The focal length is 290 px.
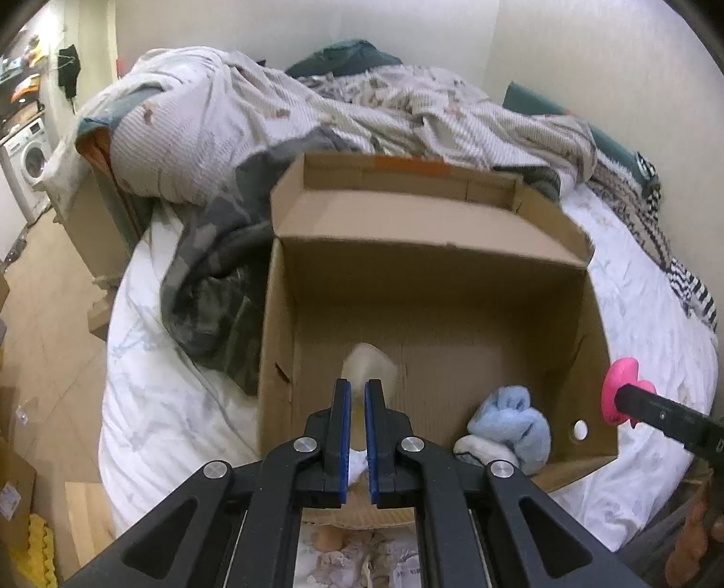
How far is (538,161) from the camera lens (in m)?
0.628

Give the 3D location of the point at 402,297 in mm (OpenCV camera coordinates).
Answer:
(39, 3, 278)

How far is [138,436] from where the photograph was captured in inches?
7.77

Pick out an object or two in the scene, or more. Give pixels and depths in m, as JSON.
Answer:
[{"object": "rumpled striped duvet", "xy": [312, 111], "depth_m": 0.572}, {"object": "open cardboard box", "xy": [426, 253], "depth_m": 0.212}, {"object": "light blue plush", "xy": [509, 426], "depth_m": 0.194}, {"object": "dark camouflage garment", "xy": [208, 282], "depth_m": 0.264}]

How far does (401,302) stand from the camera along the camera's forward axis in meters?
0.288

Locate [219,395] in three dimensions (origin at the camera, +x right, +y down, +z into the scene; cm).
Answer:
(-13.6, 9.5, 24.3)

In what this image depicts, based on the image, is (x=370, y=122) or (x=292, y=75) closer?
(x=370, y=122)

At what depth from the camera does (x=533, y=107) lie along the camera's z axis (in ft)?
3.351

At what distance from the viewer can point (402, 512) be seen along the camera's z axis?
0.465 ft

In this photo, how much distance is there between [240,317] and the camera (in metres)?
0.248

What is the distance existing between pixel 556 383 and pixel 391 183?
30.4 centimetres

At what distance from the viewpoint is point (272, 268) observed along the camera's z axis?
0.597 feet

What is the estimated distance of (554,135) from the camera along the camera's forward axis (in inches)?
24.65

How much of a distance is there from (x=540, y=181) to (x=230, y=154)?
1.416ft

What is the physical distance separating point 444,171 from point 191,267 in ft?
1.041

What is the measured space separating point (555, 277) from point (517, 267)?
5.3 centimetres

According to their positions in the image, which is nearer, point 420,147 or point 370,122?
point 420,147
